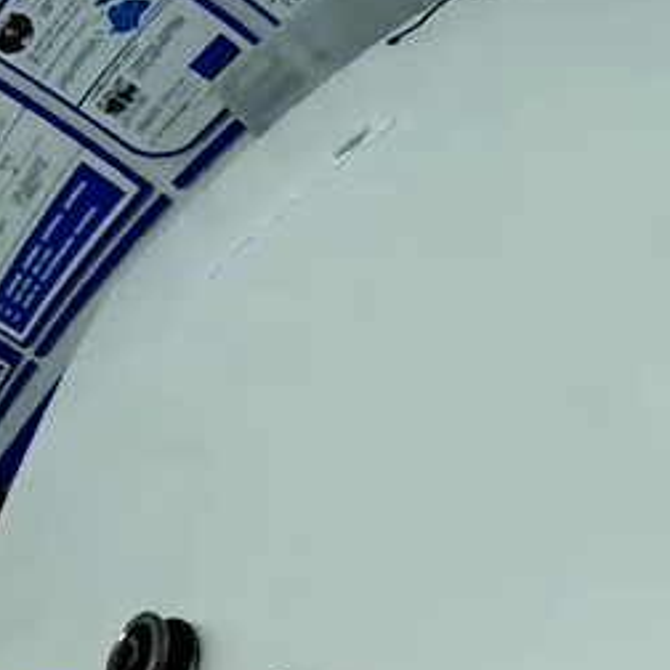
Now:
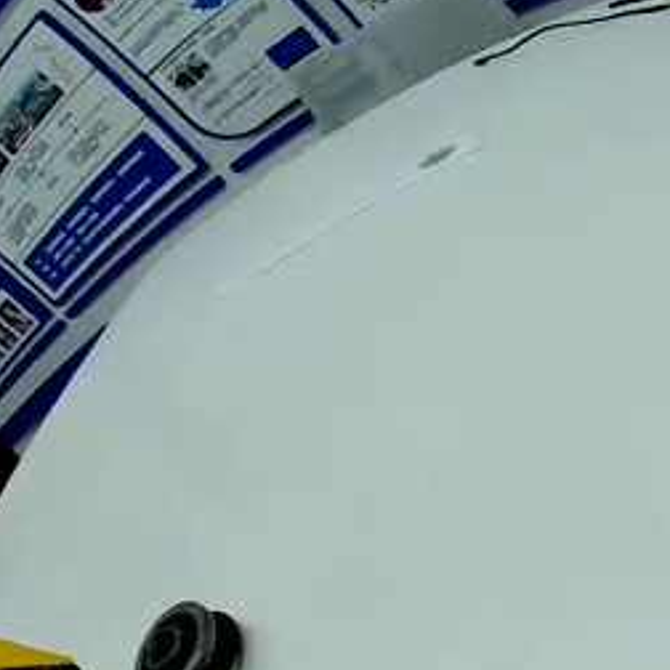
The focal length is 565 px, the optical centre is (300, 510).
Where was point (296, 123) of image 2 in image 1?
[231, 130]
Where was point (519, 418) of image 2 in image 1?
[440, 381]
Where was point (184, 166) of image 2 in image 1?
[128, 189]
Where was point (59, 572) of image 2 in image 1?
[44, 607]
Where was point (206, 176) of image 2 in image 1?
[150, 197]
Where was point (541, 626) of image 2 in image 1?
[475, 587]
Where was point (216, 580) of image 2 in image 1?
[188, 589]
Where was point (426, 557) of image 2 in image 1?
[361, 534]
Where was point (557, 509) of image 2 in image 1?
[481, 465]
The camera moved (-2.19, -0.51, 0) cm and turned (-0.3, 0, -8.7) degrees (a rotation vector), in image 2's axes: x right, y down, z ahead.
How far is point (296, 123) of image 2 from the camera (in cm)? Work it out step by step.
Same point in image 1: (231, 130)
Lens distortion: too large to triangulate
Depth by eye ~ 183.5 cm
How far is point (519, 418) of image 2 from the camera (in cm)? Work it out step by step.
Same point in image 1: (440, 381)
Lens distortion: too large to triangulate
Depth by eye ~ 18.1 cm
